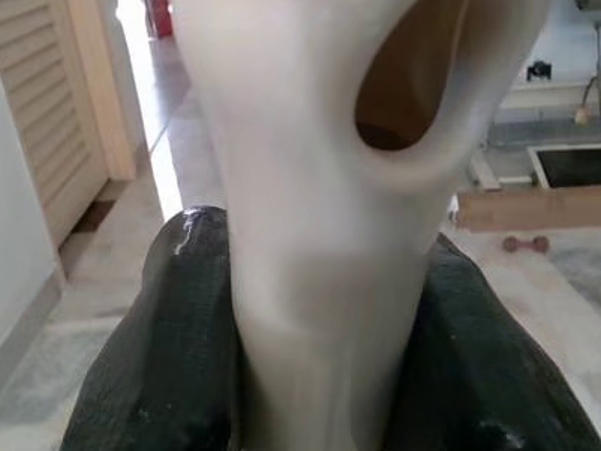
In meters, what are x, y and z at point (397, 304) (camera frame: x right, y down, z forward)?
(0.010, 0.008, 0.065)

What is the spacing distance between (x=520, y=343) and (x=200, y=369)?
3.4 cm

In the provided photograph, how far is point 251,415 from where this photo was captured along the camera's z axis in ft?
0.244

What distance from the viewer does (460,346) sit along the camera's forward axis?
0.209 ft

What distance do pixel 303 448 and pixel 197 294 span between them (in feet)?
0.082

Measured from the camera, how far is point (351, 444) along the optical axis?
0.077m

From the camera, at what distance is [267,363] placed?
6.8cm

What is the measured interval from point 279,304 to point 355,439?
2.4 centimetres

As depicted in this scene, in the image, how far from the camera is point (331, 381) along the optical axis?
0.068 m

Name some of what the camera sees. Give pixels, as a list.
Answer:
- broom handle (351, 105)

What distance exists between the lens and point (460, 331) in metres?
0.065

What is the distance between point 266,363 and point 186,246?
0.016 m

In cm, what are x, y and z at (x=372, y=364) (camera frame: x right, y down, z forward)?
(0.8, 1.5, 6.8)

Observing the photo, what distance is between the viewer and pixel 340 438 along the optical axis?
0.075 metres

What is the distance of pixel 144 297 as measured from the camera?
6.6 cm
